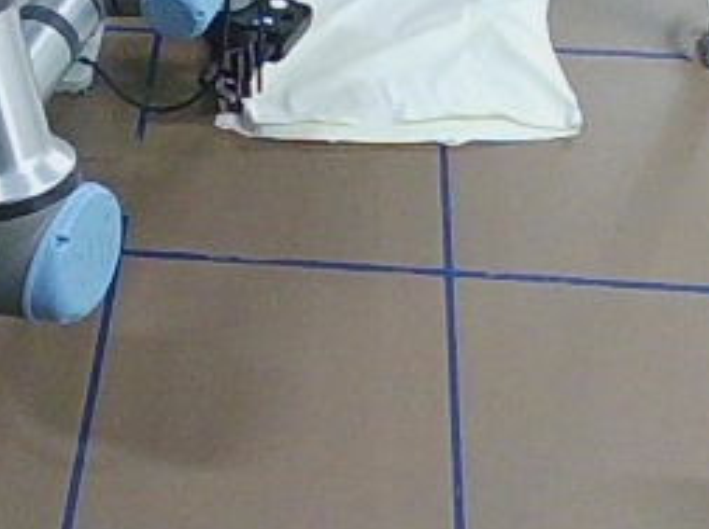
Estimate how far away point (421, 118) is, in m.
1.366
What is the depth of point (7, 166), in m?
0.781
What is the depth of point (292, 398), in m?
1.138
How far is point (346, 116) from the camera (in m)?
1.377
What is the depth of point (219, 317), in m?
1.194
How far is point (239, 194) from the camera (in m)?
1.304
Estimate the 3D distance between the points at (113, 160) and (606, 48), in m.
0.712
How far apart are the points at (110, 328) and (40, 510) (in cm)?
22.9
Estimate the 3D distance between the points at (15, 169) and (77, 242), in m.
0.072
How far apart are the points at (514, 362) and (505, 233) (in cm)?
18.7
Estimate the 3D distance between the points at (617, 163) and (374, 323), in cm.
41.5
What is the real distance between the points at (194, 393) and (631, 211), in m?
0.596
